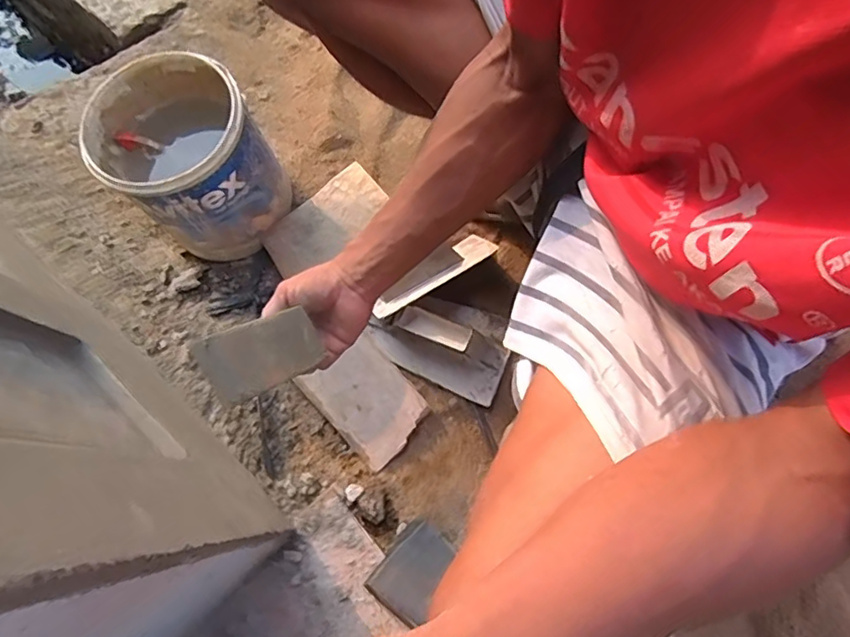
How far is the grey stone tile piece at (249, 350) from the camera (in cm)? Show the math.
Edges: (207, 380), (318, 330)
True size ≈ 11.3 cm
Size in pixels = √((318 − 207)² + (380 − 330)²) = 122 px
Focal length ≈ 560 px
Depth = focal length × true size / size in pixels = 560 × 11.3 / 122 = 51.9 cm
